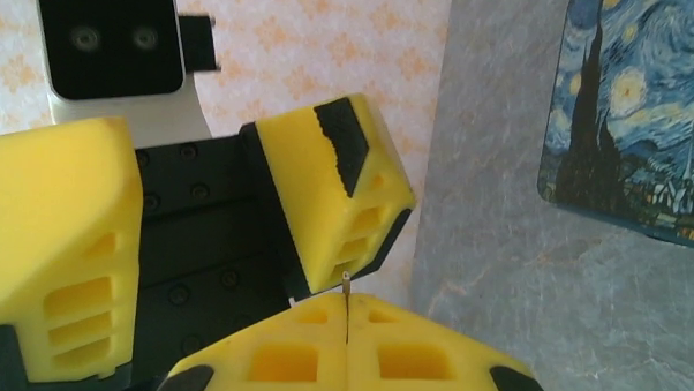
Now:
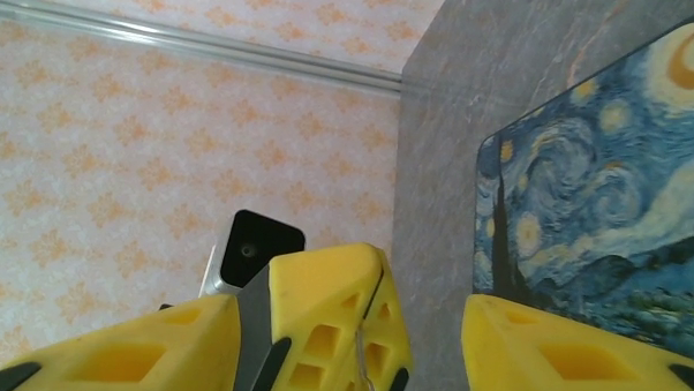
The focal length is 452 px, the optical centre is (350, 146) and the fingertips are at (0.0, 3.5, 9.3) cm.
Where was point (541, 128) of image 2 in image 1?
out of view
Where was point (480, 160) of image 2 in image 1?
[572, 8]
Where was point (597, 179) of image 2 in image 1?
out of view
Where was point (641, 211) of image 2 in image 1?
out of view
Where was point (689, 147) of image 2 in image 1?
out of view
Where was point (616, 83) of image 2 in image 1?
out of view
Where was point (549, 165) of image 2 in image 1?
[674, 11]
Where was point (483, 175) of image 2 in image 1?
[574, 26]
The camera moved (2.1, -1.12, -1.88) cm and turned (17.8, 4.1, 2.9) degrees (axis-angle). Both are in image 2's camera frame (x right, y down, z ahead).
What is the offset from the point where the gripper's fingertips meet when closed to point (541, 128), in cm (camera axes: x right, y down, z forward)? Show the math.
In image 1: out of view, so can't triangulate
Depth ≈ 23.5 cm
Right of the camera = (x − centre x) × depth / focal length = (541 − 350) × 23.5 / 452 = 9.9 cm
Down from the camera = (y − centre y) × depth / focal length = (128 − 146) × 23.5 / 452 = -0.9 cm
Offset = (right, down, depth) − fingertips = (9.9, -0.9, 23.5) − (0.0, 3.5, 9.3) = (9.9, -4.4, 14.2) cm
Is that point where the fingertips would close? no
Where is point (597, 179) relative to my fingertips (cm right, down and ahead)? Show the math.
In image 1: out of view, so can't triangulate
Depth ≈ 18.9 cm
Right of the camera = (x − centre x) × depth / focal length = (597 − 350) × 18.9 / 452 = 10.3 cm
Down from the camera = (y − centre y) × depth / focal length = (179 − 146) × 18.9 / 452 = 1.4 cm
Offset = (right, down, depth) − fingertips = (10.3, 1.4, 18.9) − (0.0, 3.5, 9.3) = (10.3, -2.1, 9.6) cm
Is that point where the fingertips would close? no
